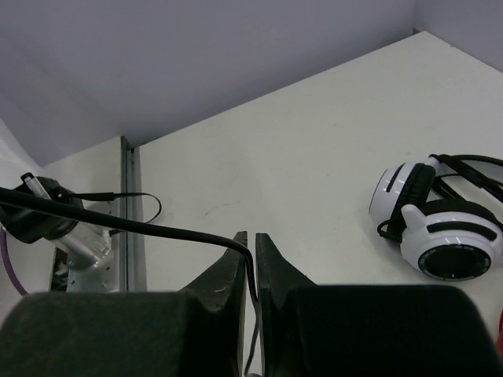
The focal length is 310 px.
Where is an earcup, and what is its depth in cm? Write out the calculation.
Location: (416, 188)
Edge pixels: (400, 195), (422, 205)
Apparent size = √((422 − 400)² + (205 − 195)²) = 24 px
Real size ≈ 2.5 cm
Distance from the camera = focal length × real size / apparent size = 310 × 2.5 / 24 = 32.3 cm
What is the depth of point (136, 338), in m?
0.033
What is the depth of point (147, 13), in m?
0.553
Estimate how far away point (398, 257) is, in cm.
38.8
